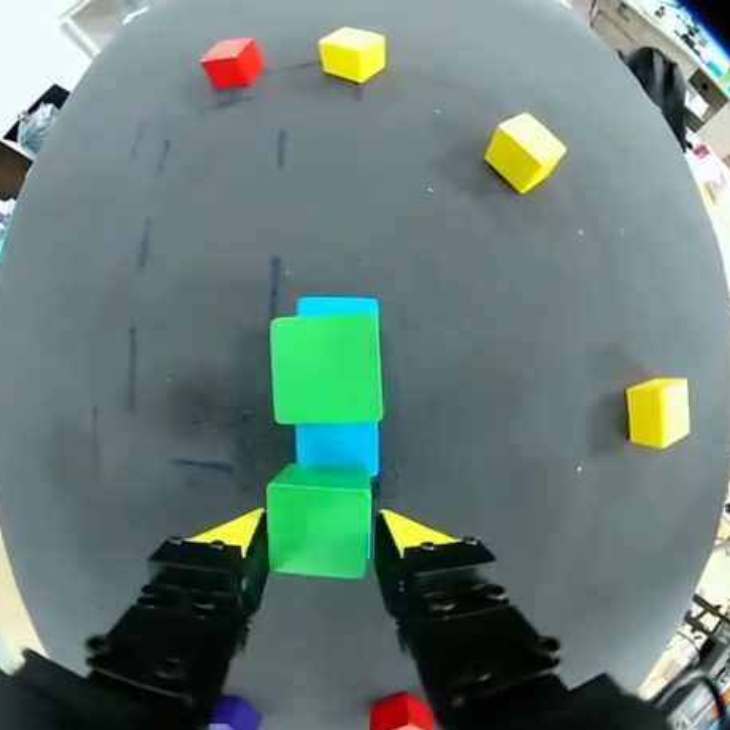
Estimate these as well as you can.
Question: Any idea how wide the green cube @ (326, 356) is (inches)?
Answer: approximately 1.1 in

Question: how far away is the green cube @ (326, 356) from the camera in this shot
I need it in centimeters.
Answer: approximately 8.9 cm

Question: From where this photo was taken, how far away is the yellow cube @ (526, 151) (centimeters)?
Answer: approximately 10.8 cm

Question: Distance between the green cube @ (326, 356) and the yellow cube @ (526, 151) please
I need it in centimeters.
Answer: approximately 14.4 cm

